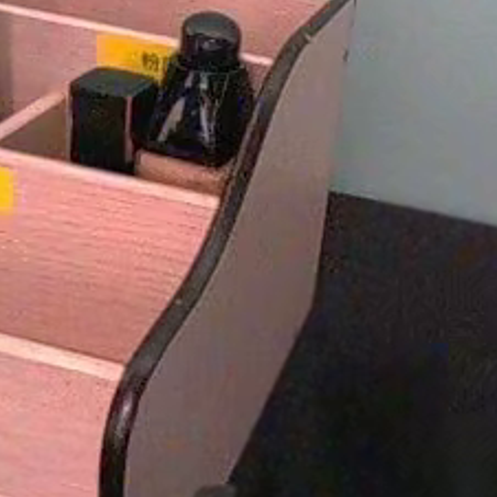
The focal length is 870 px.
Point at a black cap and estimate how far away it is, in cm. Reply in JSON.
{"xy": [210, 45], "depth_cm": 23.6}
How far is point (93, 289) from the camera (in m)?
0.25
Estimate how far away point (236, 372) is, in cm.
26.2
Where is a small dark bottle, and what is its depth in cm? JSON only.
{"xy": [205, 95], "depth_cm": 24.0}
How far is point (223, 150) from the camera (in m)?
0.24
